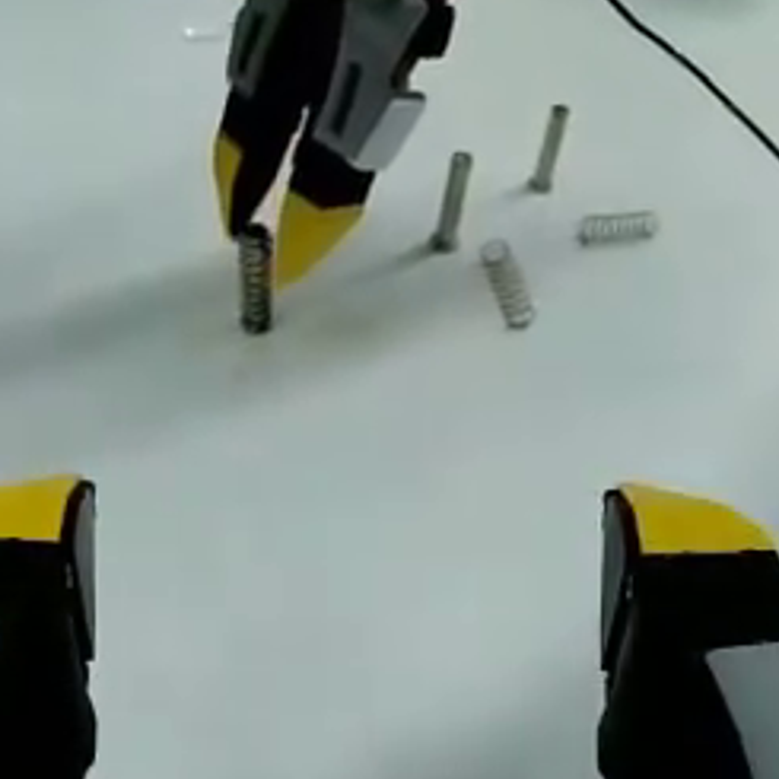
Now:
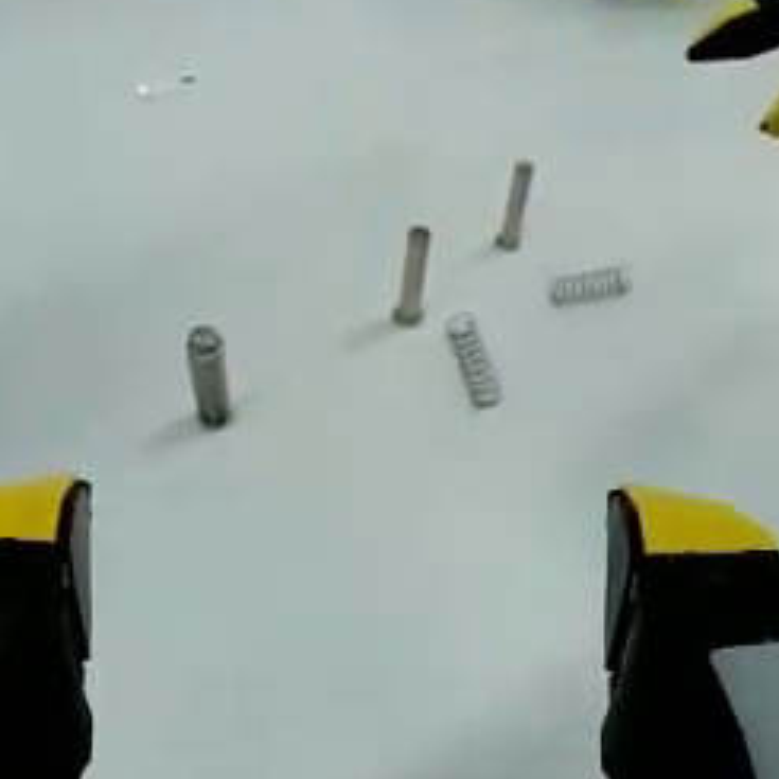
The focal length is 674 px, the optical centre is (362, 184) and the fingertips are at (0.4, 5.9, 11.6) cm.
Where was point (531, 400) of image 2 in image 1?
[559, 334]
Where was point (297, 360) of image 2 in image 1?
[340, 273]
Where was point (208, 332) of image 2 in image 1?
[258, 233]
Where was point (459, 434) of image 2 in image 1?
[491, 359]
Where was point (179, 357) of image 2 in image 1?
[227, 259]
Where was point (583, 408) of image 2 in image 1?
[608, 346]
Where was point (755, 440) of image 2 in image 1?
[770, 392]
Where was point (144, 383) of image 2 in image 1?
[183, 295]
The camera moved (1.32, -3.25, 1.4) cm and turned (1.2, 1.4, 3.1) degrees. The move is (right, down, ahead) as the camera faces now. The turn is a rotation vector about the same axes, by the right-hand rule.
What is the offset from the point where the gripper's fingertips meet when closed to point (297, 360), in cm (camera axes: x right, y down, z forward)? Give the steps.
Match in image 1: (340, 273)
Lens distortion: small
Corrected for the turn = (340, 273) rotated by (-1.2, -1.4, -3.1) degrees = (329, 289)
Disparity in y = 289 - 360 = -71 px
Pixels from centre = 289 - 184 = 105 px
Depth = (focal length · move down - pixels from centre · move ahead) / disparity = (674 · (-3.25) - 105 · 1.4) / (-71) = (-2190.5 - 147) / (-71) = -2337.5 / (-71) = 32.9 cm
Right of the camera ≈ -3.3 cm
Down from the camera ≈ 8.9 cm
Offset = (right, down, depth) - fingertips = (-3.3, 8.9, 32.9) - (0.4, 5.9, 11.6) = (-3.7, 3.0, 21.3) cm
Between the fingers? no
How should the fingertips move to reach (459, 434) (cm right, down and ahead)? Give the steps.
Match in image 1: (491, 359)
Lens distortion: too large to triangulate
Depth by eye ≈ 29.5 cm
Right of the camera ≈ 4.5 cm
Down from the camera ≈ 11.5 cm
Offset = (right, down, depth) - fingertips = (4.5, 11.5, 29.5) - (0.4, 5.9, 11.6) = (4.1, 5.6, 17.9) cm
Between the fingers? no
